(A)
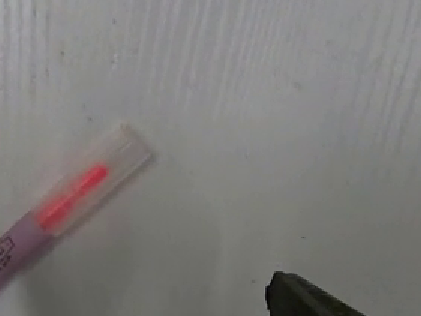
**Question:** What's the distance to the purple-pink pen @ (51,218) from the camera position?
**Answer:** 7 inches from the camera.

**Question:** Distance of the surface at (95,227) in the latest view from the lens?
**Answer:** I'd say 7 inches.

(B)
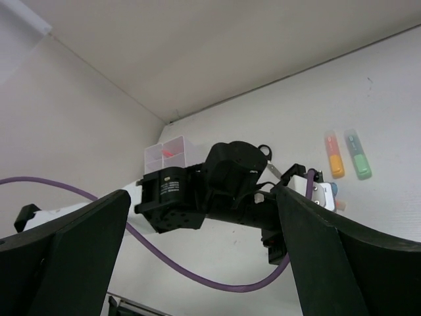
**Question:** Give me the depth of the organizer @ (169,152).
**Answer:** The camera is 32 inches from the organizer @ (169,152).

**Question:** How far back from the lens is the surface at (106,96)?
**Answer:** Depth: 42 inches.

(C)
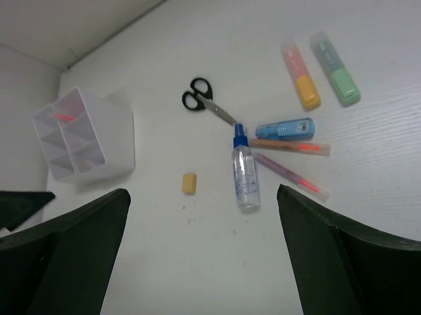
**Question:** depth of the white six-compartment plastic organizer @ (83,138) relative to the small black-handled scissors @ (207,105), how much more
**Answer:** I'd say 4 inches.

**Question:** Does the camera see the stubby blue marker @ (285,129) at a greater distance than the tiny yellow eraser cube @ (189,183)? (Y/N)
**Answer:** N

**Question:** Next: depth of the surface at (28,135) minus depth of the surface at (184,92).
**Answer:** The surface at (28,135) is 11 inches farther back.

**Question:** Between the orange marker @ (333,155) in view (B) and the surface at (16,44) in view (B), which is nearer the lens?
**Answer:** Closer: the orange marker @ (333,155) in view (B)

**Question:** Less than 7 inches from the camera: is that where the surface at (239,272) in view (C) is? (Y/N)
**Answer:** N

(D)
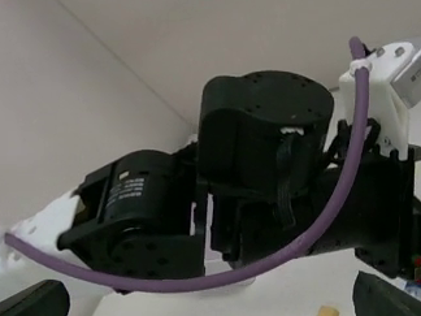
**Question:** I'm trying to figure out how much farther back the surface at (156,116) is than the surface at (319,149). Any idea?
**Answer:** My estimate is 37 inches.

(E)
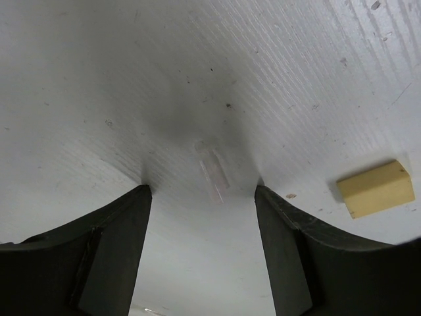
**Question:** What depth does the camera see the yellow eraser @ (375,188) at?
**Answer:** Around 5 inches.

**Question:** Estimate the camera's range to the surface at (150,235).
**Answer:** It's roughly 7 inches from the lens.

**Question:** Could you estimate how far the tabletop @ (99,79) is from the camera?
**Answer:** 4 inches or so.

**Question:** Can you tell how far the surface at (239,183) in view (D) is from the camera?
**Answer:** I'd say 11 inches.

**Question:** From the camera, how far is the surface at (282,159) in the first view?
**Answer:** Close to 7 inches.

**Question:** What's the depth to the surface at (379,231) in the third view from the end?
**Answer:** 3 inches or so.

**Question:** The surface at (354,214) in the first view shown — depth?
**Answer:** Approximately 7 inches.

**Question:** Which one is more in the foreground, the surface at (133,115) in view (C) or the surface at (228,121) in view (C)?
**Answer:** The surface at (228,121) in view (C), by the look of it.

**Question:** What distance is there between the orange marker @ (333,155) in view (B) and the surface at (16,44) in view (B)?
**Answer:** About 40 inches.

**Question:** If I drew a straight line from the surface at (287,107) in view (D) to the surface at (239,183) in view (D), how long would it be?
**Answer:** approx 2 inches

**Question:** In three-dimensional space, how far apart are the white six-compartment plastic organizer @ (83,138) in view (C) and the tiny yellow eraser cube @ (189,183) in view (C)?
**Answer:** 11 inches or so.

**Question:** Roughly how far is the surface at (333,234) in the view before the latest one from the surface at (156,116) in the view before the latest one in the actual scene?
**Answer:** It comes to 37 inches.

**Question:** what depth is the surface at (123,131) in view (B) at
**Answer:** 43 inches, roughly.

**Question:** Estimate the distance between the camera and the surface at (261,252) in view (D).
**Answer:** Looks like 12 inches.

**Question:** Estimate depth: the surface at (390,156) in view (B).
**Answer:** It's about 19 inches away.

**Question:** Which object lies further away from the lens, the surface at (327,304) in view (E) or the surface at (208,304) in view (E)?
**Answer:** The surface at (208,304) in view (E) is farther.

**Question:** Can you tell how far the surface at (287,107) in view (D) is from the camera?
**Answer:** It's 11 inches away.

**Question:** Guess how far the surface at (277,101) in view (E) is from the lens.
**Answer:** It's roughly 4 inches from the lens.

